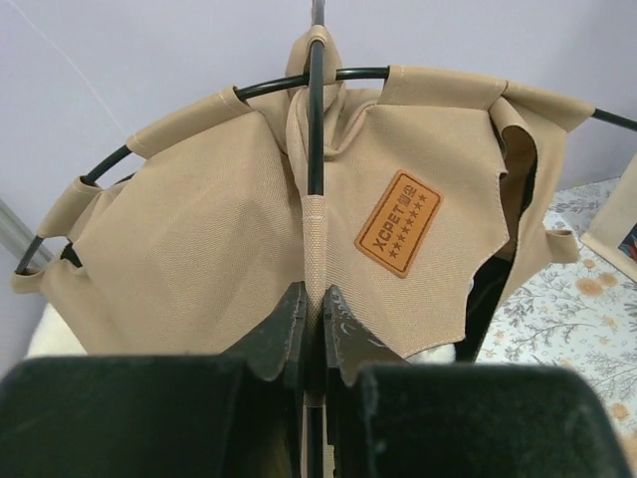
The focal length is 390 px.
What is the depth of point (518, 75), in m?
0.61
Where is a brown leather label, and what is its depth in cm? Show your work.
Location: (392, 234)
Opposite edges: (375, 208), (424, 237)
Size in pixels = √((424 - 375)² + (237 - 208)²) = 57 px
Real size ≈ 3.1 cm
Distance = focal length · real size / size in pixels = 390 · 3.1 / 57 = 21.2 cm
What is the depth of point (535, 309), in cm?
63.8
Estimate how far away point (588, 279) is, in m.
0.67
